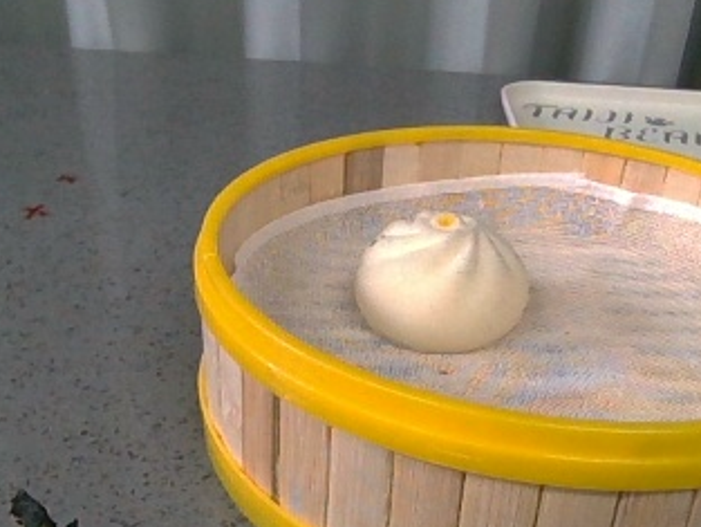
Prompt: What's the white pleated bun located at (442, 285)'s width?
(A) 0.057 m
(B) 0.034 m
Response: A

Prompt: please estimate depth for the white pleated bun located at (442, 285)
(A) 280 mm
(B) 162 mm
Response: A

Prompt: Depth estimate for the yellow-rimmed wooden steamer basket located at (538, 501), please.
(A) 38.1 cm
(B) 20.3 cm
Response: B

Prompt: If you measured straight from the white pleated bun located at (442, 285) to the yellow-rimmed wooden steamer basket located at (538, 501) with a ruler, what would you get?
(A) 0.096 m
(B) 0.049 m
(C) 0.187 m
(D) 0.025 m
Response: A

